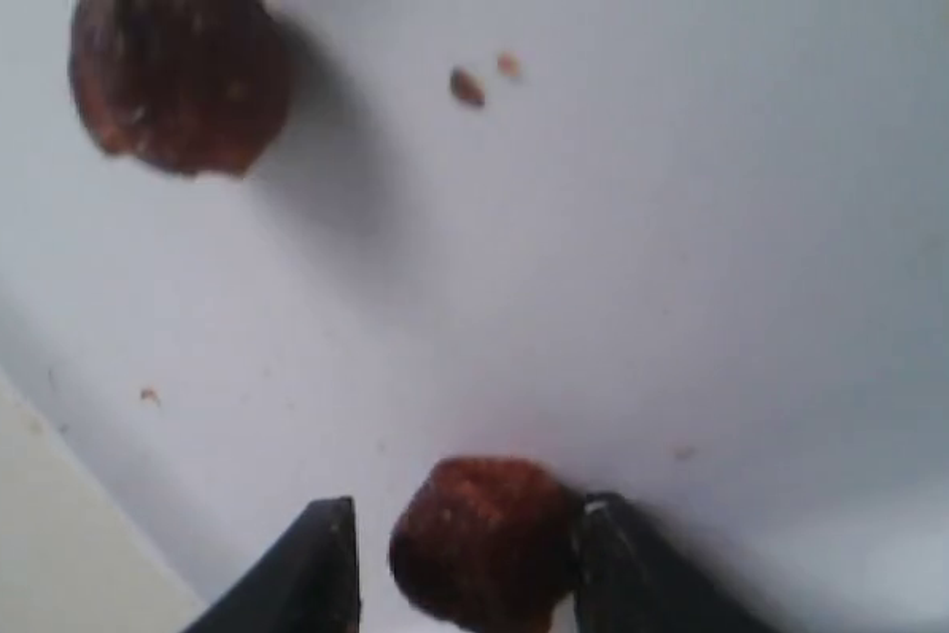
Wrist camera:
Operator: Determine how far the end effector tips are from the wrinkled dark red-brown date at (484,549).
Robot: 0.3 cm.
